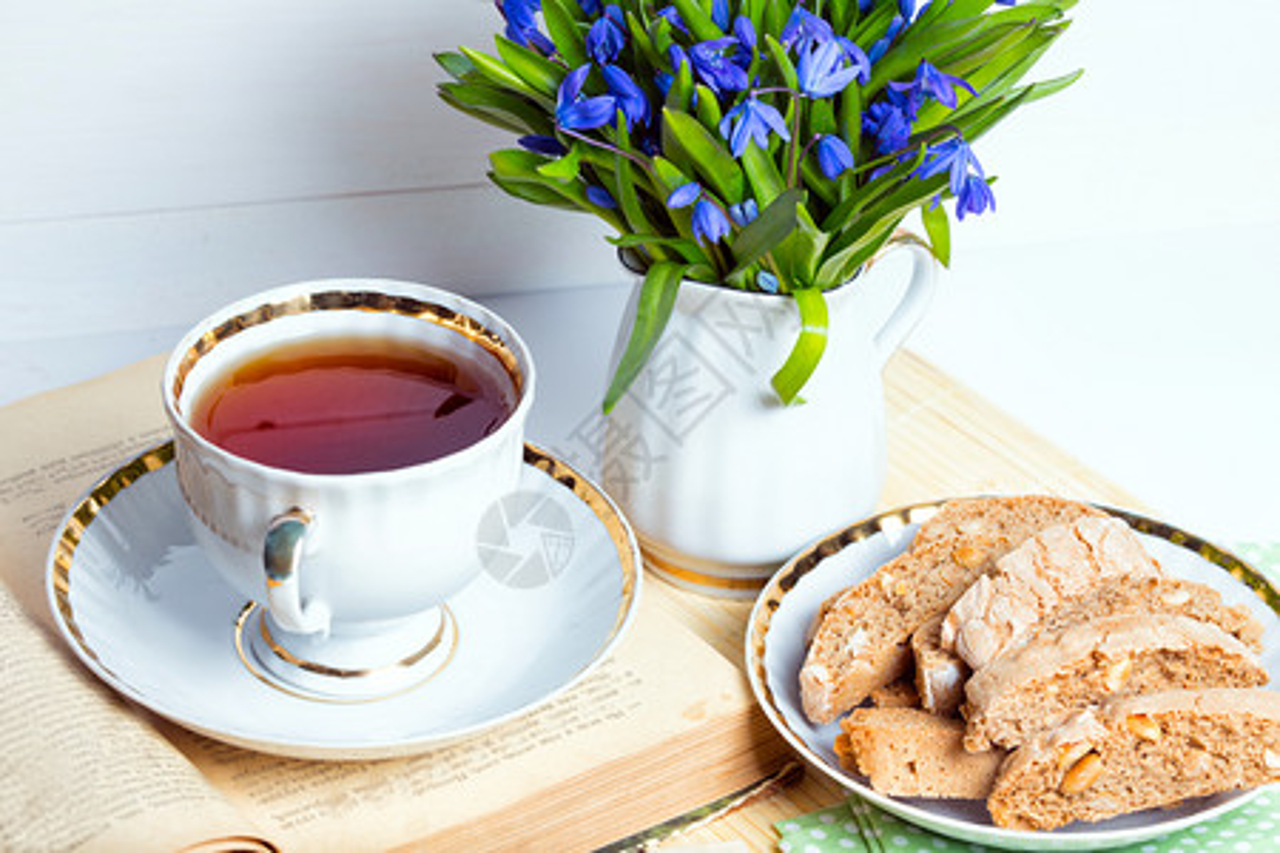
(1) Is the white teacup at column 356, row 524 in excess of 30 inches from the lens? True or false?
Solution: false
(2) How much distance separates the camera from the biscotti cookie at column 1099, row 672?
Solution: Depth: 58.8 centimeters.
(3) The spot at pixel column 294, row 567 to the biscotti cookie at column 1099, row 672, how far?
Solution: Roughly 19.6 centimeters in a straight line.
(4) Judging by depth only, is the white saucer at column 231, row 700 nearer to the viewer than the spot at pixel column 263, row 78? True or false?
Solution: true
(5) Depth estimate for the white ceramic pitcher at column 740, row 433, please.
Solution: Depth: 65.2 centimeters.
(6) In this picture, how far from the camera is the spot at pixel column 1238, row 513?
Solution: Roughly 77.7 centimeters from the viewpoint.
